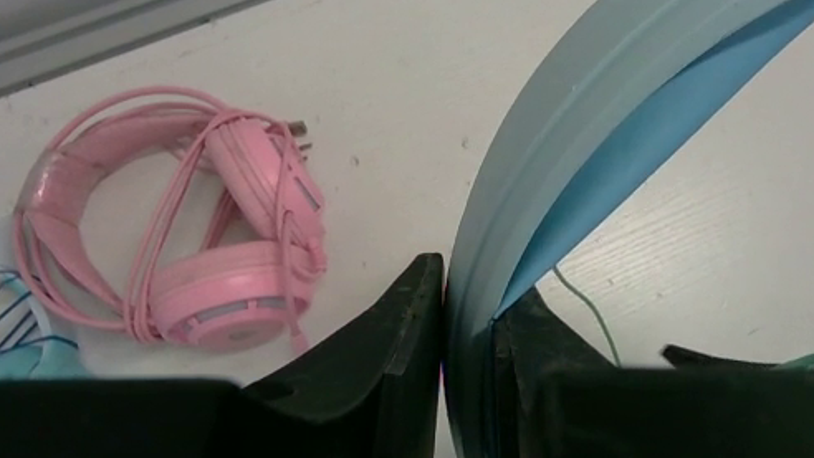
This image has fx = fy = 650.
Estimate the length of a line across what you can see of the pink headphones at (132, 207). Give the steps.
Actual size ≈ 21.1 cm
Endpoints: (26, 182), (323, 252)
Size in the image = sqrt((323 - 26)^2 + (252 - 182)^2) = 305 px
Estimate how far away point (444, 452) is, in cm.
47.1
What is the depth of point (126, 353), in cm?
46.2
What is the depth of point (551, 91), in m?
0.104
